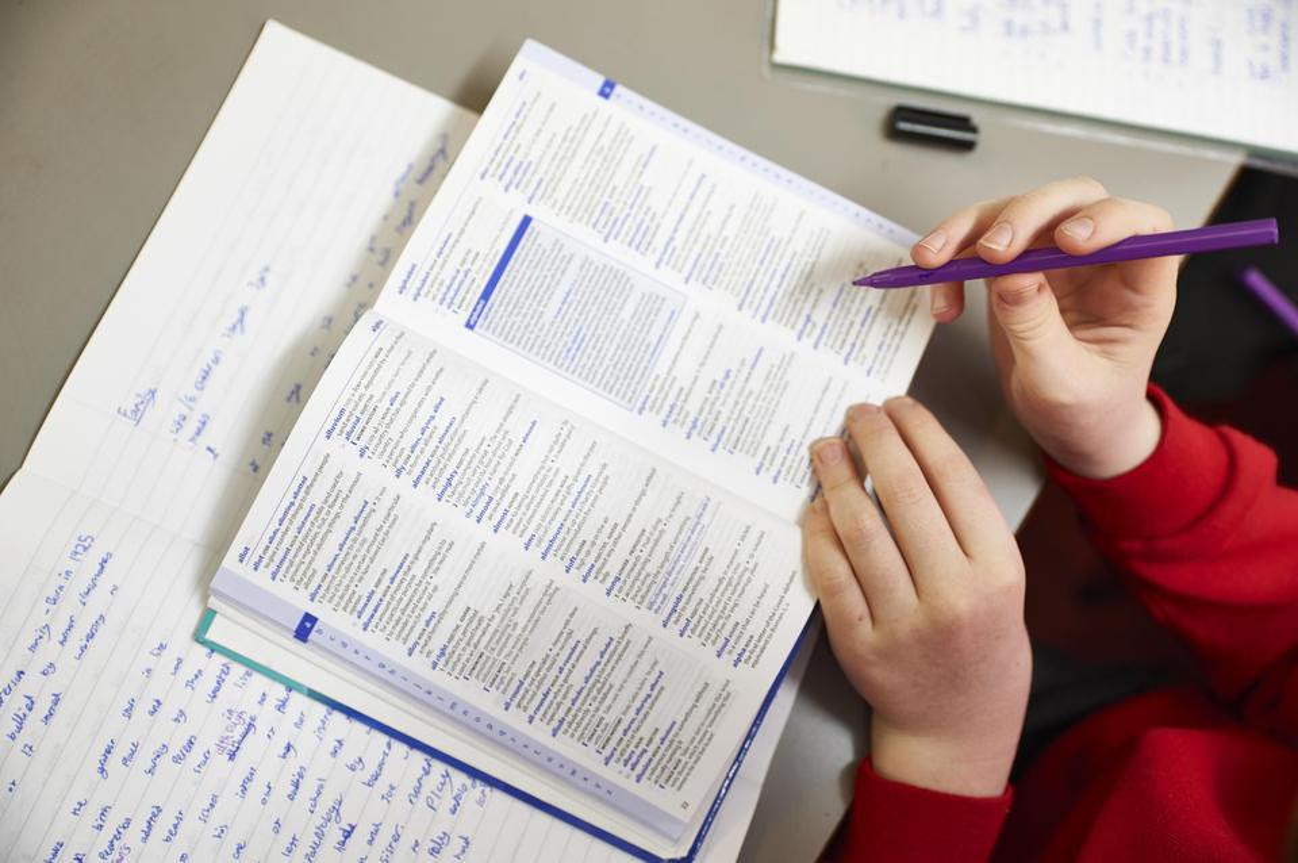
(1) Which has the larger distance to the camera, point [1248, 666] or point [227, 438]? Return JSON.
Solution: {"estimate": "point [1248, 666]"}
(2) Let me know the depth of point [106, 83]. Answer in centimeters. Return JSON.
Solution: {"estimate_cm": 45.9}
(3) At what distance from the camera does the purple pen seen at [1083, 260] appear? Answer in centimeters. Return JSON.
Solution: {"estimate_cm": 41.0}
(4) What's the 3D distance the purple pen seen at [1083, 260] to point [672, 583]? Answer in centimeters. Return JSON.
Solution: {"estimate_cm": 18.2}
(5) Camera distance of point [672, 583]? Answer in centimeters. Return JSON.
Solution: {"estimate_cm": 42.6}
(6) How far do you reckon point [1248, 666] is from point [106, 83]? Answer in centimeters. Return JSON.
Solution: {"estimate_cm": 52.8}
